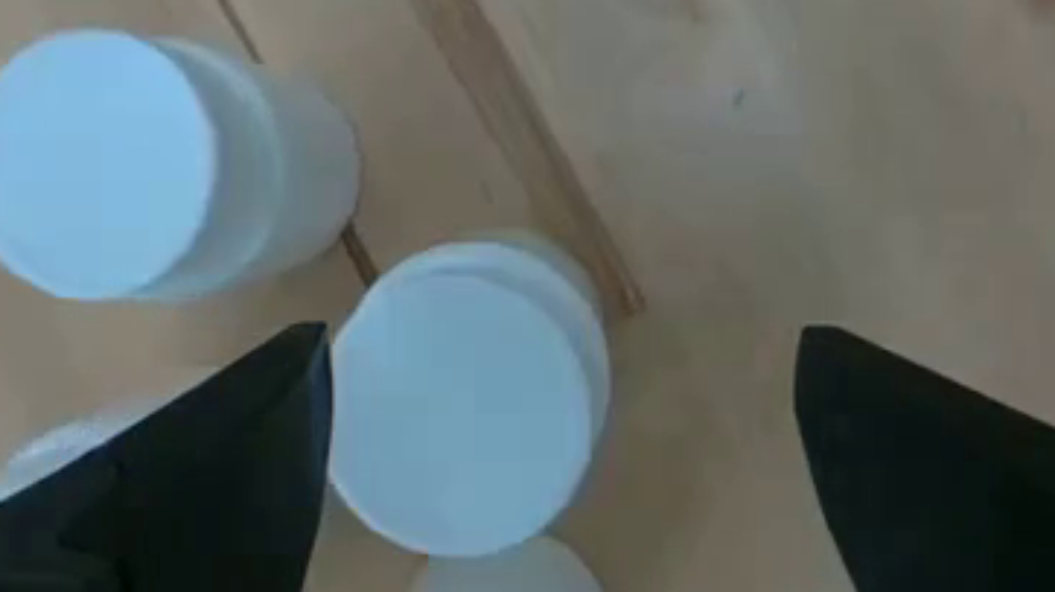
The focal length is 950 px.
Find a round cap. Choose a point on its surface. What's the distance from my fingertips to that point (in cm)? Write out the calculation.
Where the fingertips would meet: pixel (571, 363), depth ≈ 11.0 cm
Round cap: pixel (88, 135), depth ≈ 12.2 cm
Forward = object depth − fingertip depth = 12.2 − 11.0 = 1.2 cm
Right of the fingertips ≈ -6.1 cm
Down from the fingertips ≈ -2.7 cm
Total distance = √(forward² + right² + down²) = √(1.2² + (-6.1)² + (-2.7)²) = 6.8 cm
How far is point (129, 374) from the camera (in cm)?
19.5
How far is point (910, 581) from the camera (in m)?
0.083
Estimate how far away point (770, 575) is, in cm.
18.1
